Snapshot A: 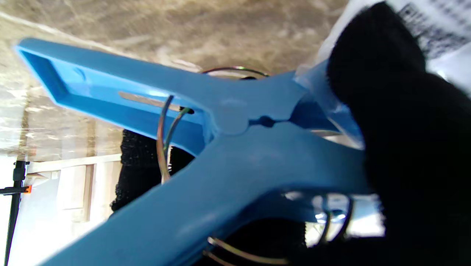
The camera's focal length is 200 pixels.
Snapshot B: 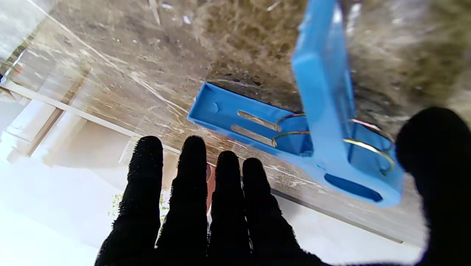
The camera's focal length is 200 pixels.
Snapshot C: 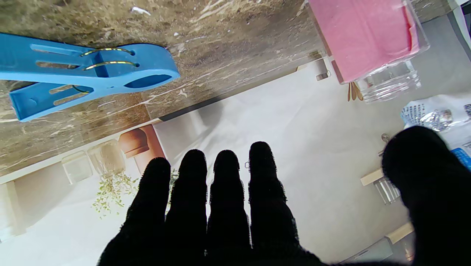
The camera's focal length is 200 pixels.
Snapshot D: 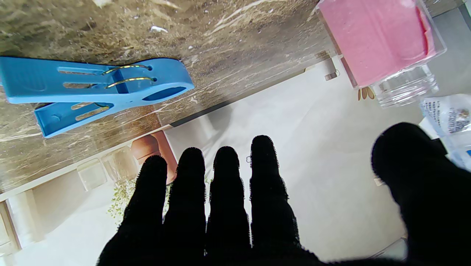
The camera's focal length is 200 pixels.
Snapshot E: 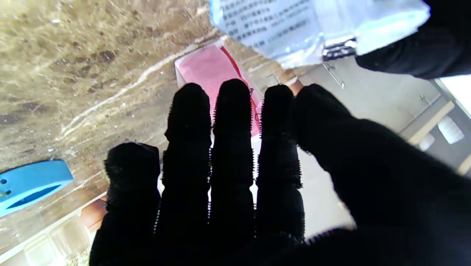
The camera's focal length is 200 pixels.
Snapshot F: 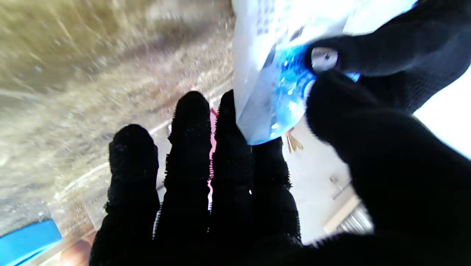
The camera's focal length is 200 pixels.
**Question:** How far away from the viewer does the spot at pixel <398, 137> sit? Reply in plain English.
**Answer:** Approximately 0.054 metres.

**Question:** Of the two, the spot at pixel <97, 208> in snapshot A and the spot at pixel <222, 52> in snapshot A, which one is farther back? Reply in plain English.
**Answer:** The spot at pixel <97, 208> in snapshot A is further.

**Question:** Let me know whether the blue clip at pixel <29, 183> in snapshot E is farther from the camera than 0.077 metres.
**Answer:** yes

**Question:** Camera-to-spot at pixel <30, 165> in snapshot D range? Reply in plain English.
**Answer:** It's 0.352 metres away.

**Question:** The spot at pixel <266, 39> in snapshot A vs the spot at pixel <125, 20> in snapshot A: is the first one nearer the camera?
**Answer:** no

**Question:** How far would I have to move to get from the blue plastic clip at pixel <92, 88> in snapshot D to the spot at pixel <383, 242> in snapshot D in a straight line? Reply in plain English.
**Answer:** Roughly 0.902 metres.

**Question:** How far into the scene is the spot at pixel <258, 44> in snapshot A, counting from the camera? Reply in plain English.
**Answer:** I'd estimate 0.126 metres.

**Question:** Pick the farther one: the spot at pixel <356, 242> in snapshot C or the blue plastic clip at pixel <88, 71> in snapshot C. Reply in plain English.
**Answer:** The spot at pixel <356, 242> in snapshot C is more distant.

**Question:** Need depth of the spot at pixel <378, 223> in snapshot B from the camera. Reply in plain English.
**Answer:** 0.404 metres.

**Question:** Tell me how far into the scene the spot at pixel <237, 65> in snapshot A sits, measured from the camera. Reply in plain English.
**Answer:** That's 0.148 metres.

